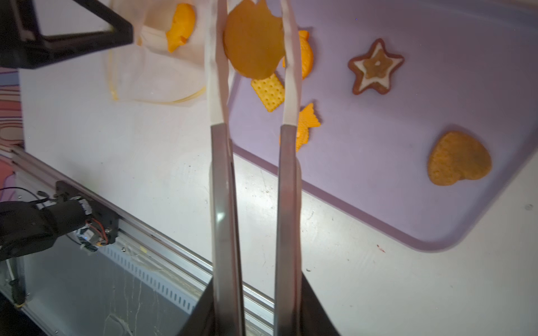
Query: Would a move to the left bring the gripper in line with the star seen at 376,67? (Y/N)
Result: N
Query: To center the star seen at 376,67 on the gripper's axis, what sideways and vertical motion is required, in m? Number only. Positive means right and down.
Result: 0.121, -0.087
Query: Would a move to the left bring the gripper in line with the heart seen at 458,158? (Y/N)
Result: N
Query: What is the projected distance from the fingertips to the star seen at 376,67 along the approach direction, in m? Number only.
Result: 0.162
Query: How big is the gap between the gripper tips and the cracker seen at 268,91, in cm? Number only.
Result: 21.0
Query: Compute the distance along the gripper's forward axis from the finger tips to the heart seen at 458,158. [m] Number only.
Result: 0.116
